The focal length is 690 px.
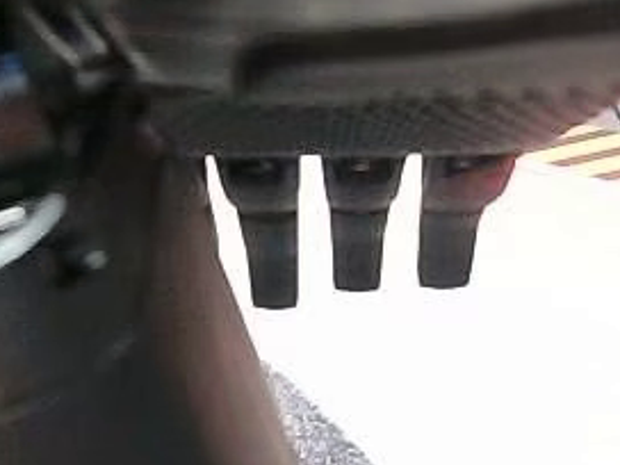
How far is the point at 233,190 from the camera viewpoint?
13.6cm

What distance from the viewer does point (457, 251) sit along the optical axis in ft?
0.498

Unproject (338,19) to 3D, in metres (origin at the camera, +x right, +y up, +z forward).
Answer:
(0.002, 0.014, 0.051)

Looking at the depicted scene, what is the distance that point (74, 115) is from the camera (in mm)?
53

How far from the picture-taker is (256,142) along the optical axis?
0.211ft

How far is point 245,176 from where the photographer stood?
11.9cm

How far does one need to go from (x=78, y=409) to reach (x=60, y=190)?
1.6 cm

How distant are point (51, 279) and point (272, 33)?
2.3cm

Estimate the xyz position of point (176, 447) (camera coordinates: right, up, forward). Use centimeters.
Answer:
(-1.1, -1.8, 5.5)

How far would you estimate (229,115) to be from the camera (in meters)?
0.059

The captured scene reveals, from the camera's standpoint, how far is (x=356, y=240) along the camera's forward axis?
156 mm

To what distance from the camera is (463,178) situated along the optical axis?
0.116 m

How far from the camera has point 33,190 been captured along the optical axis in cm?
5.3

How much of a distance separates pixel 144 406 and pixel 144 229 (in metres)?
0.014

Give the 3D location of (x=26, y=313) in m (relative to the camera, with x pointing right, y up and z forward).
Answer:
(-0.020, -0.006, 0.047)

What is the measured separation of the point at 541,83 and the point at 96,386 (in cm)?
4.2
